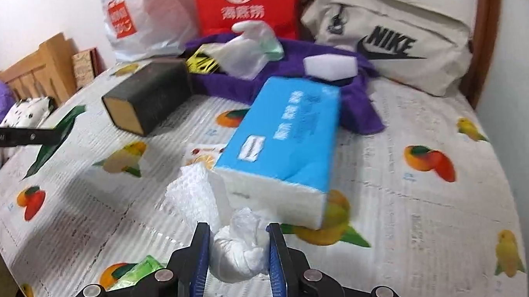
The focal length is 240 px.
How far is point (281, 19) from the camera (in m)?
0.424
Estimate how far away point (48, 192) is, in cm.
25.6
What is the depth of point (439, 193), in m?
0.194
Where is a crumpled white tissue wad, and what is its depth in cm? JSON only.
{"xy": [241, 250], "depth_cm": 10.6}
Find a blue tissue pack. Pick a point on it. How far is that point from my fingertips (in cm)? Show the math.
Where the fingertips would meet: at (240, 234), depth ≈ 12.9 cm
Blue tissue pack: at (284, 134), depth ≈ 19.2 cm
Ahead = object depth - fingertip depth = 19.2 - 12.9 = 6.3 cm
Right of the fingertips ≈ 3.6 cm
Down from the fingertips ≈ -6.5 cm
Distance = √(ahead² + right² + down²) = √(6.3² + 3.6² + (-6.5)²) = 9.7 cm
